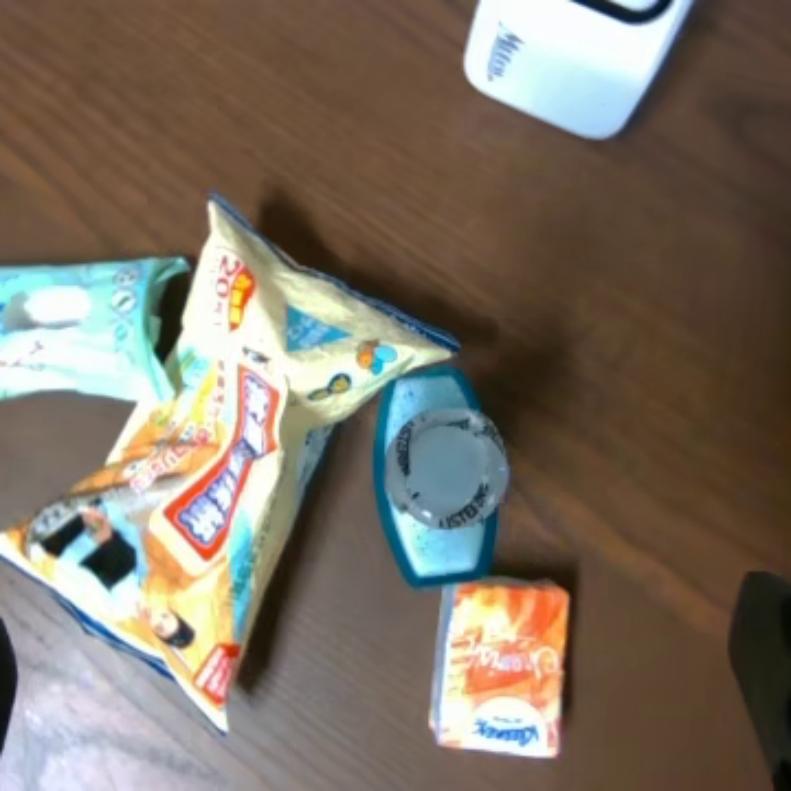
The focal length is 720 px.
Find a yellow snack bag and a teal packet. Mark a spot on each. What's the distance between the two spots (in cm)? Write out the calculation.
Yellow snack bag: at (154, 546), depth ≈ 30.1 cm
Teal packet: at (47, 328), depth ≈ 33.7 cm
Difference in the image plane ≈ 11.3 cm
Depth difference = 33.7 - 30.1 = 3.6 cm
Distance = √(difference in the image plane² + depth difference²) = √(11.3² + 3.6²) = 11.9 cm
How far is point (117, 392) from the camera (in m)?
0.33
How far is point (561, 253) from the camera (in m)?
0.36
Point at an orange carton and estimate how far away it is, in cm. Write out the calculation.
Location: (502, 636)
Edge pixels: (436, 662), (561, 671)
Size in the image = √((561 - 436)² + (671 - 662)²) = 125 px
Physical size ≈ 5.4 cm
Depth = focal length · physical size / size in the image = 720 · 5.4 / 125 = 31.1 cm
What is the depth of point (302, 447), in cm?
32.9
